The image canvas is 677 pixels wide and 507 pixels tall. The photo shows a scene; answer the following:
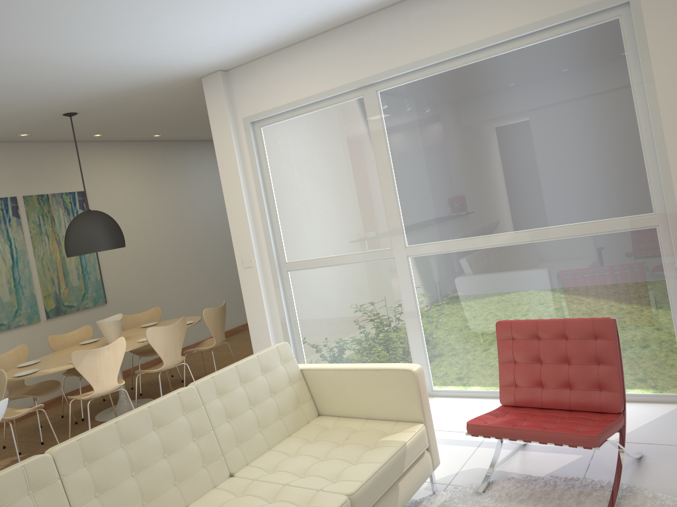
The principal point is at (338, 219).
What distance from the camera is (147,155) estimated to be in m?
8.59

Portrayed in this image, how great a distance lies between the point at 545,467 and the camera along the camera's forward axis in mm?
3372

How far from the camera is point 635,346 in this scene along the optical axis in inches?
158

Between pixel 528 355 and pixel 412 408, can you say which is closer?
pixel 412 408

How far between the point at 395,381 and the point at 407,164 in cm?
203

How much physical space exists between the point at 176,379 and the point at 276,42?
434 cm

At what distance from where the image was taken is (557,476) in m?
3.22

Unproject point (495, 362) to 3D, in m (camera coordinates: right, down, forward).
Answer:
(1.22, 1.12, 4.56)

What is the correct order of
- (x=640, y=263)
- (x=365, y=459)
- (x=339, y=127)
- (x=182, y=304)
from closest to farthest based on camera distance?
(x=365, y=459) → (x=640, y=263) → (x=339, y=127) → (x=182, y=304)

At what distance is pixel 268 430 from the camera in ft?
10.7

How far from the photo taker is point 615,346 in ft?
10.5

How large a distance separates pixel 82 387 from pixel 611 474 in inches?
245

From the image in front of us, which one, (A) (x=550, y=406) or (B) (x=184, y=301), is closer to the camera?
(A) (x=550, y=406)

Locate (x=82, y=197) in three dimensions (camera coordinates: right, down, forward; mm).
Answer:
(-3324, -277, 7613)

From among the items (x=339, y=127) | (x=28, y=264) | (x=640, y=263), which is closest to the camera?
(x=640, y=263)

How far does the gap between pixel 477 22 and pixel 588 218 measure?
1619 millimetres

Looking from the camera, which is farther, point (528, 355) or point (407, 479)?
point (528, 355)

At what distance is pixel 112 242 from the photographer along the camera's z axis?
19.8 feet

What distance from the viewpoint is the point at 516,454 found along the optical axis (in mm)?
3589

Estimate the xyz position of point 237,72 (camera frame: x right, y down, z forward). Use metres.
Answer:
(-0.96, -1.40, 5.56)

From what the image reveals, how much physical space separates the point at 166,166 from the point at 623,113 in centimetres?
670

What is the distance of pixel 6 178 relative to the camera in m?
6.87

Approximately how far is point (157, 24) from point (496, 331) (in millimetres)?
3105
